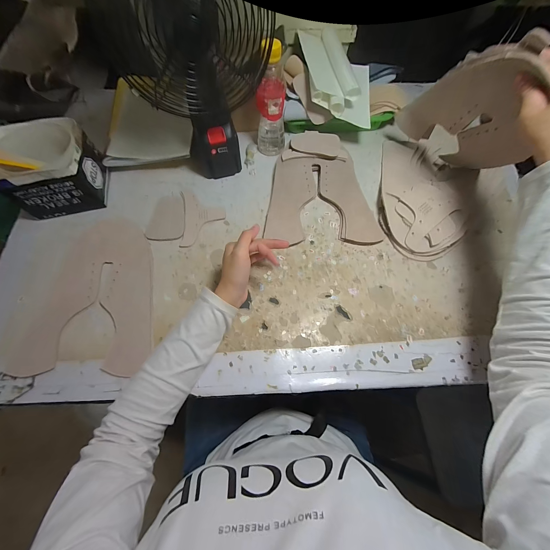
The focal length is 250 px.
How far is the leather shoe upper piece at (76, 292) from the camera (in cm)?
41.3
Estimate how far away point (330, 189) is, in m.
0.471
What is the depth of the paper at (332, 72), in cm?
50.5
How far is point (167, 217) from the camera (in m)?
0.471
